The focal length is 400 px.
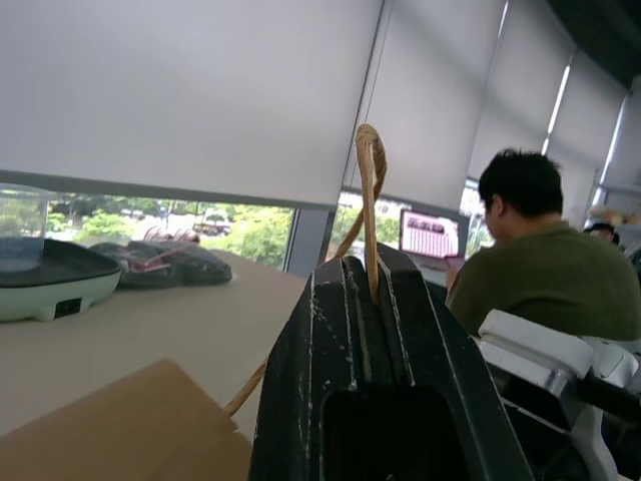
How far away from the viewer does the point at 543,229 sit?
88.3 centimetres

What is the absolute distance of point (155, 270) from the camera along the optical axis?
57.5 centimetres

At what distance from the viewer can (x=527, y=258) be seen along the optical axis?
33.57 inches

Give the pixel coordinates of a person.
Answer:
(540,270)

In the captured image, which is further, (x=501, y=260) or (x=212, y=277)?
(x=501, y=260)

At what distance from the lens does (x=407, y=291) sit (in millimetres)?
69

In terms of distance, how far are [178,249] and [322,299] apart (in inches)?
24.29

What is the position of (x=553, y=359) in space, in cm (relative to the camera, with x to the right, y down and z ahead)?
(9.1, 4.7, 15.3)

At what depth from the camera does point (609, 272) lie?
2.755 feet

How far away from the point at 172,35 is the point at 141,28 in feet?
0.225

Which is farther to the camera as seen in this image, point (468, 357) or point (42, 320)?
point (42, 320)

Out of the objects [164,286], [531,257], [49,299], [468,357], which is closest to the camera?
[468,357]

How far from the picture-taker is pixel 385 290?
0.070m

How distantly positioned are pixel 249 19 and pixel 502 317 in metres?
1.026

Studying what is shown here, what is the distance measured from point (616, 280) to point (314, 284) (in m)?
0.995

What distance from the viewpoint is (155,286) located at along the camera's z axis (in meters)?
0.587

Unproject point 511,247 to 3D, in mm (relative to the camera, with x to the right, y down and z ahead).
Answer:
(422, 18, 871)

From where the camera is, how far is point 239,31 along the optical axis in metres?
0.965
